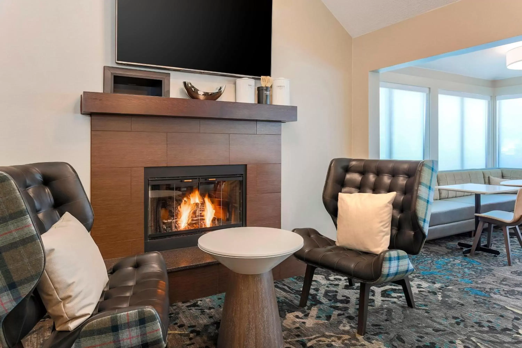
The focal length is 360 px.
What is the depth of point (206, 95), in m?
2.787
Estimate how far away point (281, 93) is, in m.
3.152
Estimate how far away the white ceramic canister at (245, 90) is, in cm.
299.8
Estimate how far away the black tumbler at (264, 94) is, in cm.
308.8
